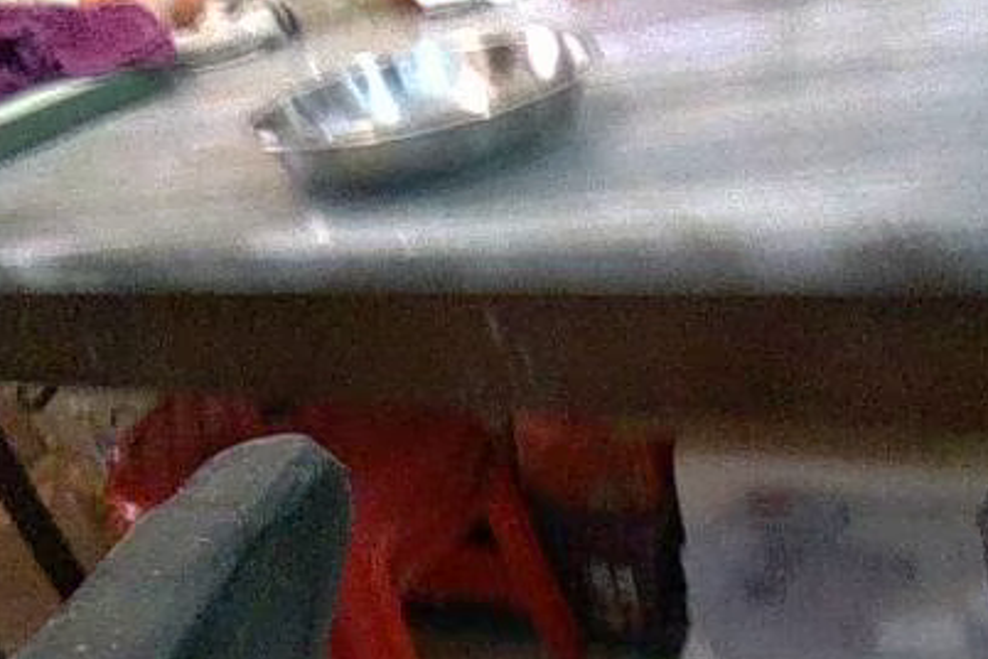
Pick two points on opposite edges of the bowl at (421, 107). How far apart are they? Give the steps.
Real size ≈ 14.0 cm
Edge pixels: (266, 150), (589, 62)
Apparent size = √((589 - 266)² + (150 - 62)²) = 335 px
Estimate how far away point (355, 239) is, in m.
0.374
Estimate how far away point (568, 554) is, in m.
1.107
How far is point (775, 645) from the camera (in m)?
0.775
